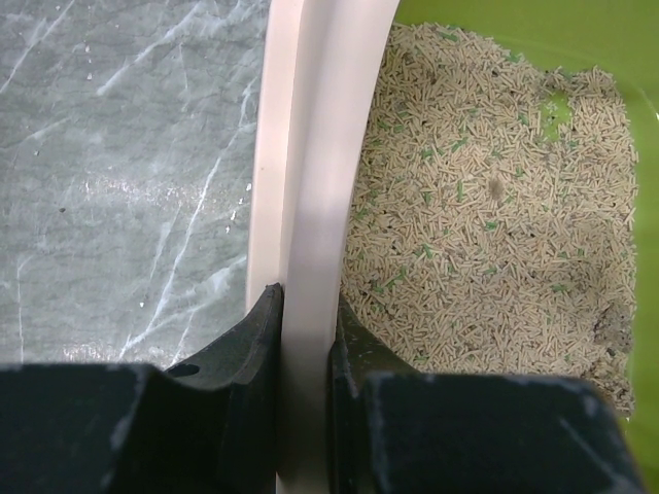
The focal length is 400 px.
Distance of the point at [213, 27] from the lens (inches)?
Its depth is about 9.6 in.

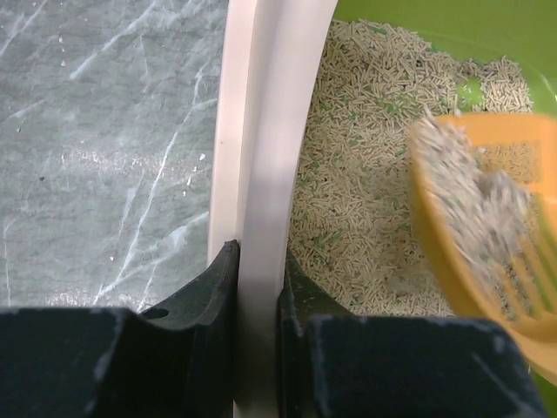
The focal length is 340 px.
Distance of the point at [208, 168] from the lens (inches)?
Its depth is about 9.7 in.

